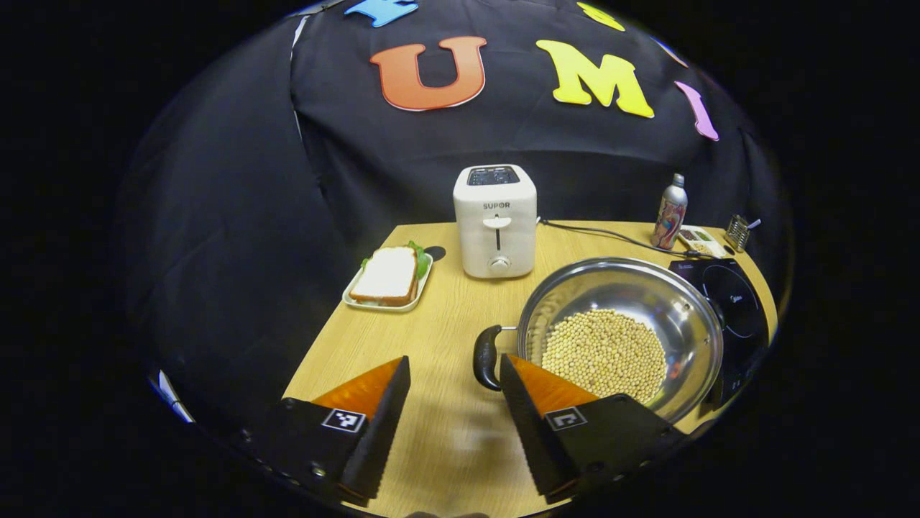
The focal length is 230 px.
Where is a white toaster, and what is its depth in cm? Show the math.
Position in the image: (493, 188)
Edges: (457, 222), (536, 219)
Span in pixels = √((536 - 457)² + (222 - 219)²) = 79 px
True span ≈ 10.6 cm
Distance from the camera = focal length × true span / span in pixels = 230 × 10.6 / 79 = 30.9 cm
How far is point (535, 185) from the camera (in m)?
0.538
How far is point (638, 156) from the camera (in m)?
0.421
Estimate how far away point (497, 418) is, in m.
0.175
